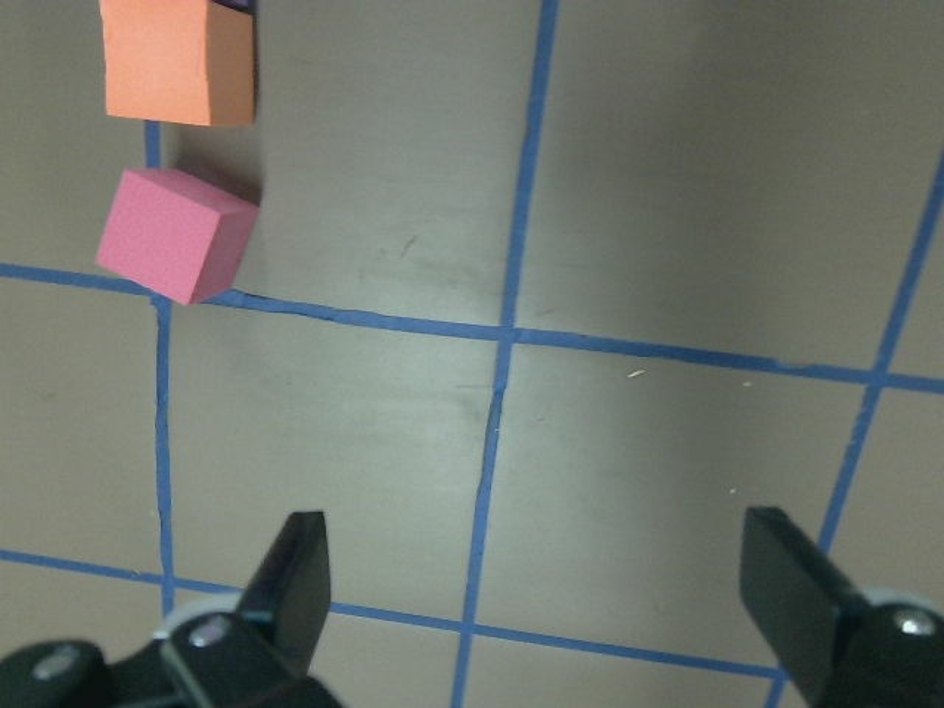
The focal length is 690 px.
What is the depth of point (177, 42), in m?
0.356
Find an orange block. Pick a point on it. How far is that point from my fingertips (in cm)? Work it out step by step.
Where the fingertips would meet: pixel (533, 519), depth ≈ 15.9 cm
Orange block: pixel (179, 55), depth ≈ 35.8 cm
Forward = object depth - fingertip depth = 35.8 - 15.9 = 19.9 cm
Right of the fingertips ≈ -17.0 cm
Down from the fingertips ≈ -19.3 cm
Straight-line distance = sqrt(forward^2 + right^2 + down^2) = sqrt(19.9^2 + (-17.0)^2 + (-19.3)^2) = 32.5 cm
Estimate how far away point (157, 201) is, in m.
0.396
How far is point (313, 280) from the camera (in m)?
0.454
